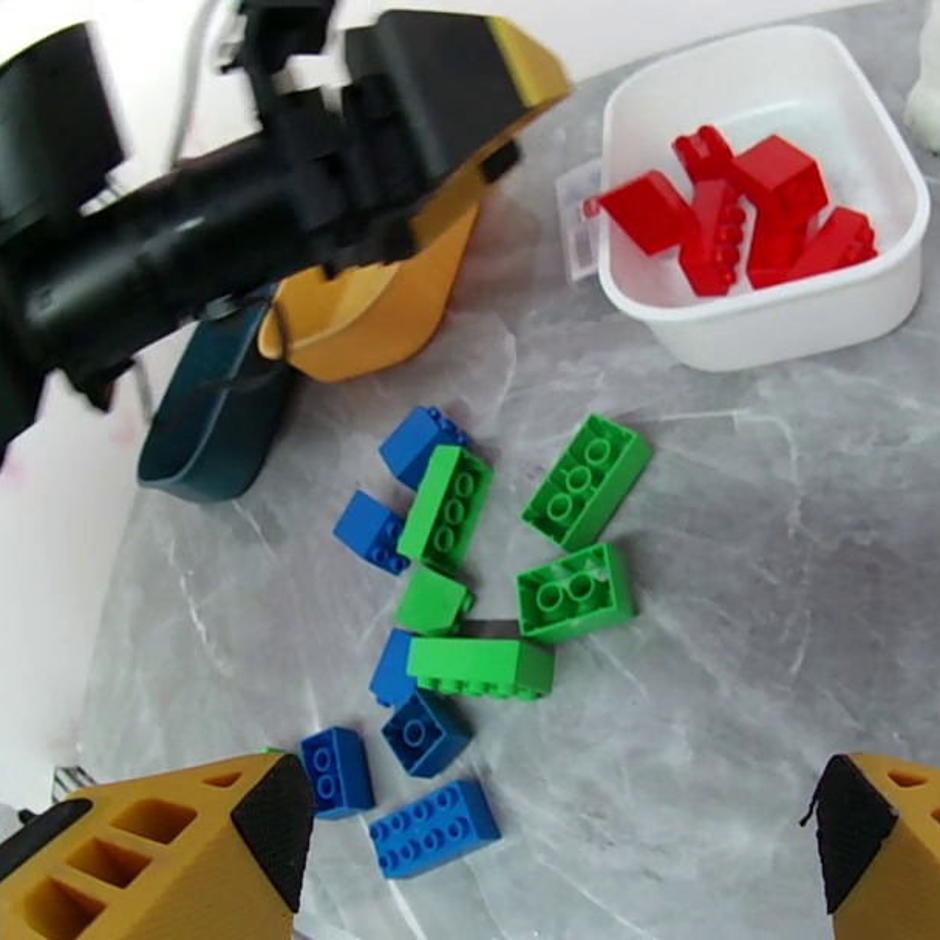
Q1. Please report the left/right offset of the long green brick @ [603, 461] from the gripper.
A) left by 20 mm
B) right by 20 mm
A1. B)

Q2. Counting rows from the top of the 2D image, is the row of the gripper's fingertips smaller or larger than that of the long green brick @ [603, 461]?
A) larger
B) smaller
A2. A)

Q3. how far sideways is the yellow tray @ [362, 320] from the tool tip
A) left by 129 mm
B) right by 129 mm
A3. A)

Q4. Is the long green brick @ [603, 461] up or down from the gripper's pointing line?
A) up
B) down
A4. B)

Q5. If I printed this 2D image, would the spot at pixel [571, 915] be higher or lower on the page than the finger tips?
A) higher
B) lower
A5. B)

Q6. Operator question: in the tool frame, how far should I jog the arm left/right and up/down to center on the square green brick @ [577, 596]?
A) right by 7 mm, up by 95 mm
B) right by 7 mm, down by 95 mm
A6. B)

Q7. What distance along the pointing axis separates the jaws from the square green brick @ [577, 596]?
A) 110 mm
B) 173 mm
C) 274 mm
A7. B)

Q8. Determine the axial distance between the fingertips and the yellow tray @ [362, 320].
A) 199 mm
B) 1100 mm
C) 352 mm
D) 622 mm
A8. C)

